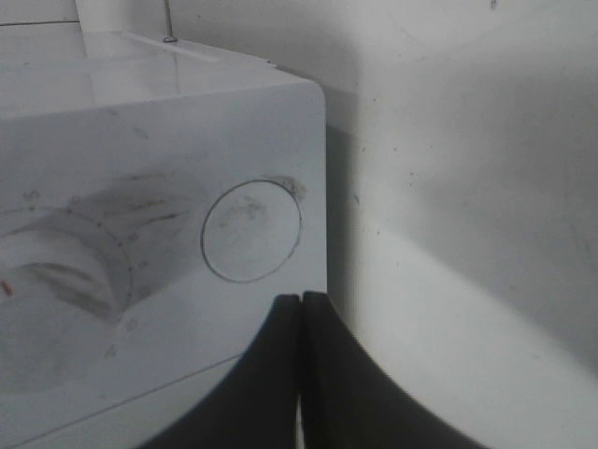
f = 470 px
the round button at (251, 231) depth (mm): 153
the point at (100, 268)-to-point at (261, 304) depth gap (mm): 43
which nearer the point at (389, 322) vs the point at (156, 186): point at (156, 186)
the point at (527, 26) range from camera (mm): 104
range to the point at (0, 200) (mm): 115
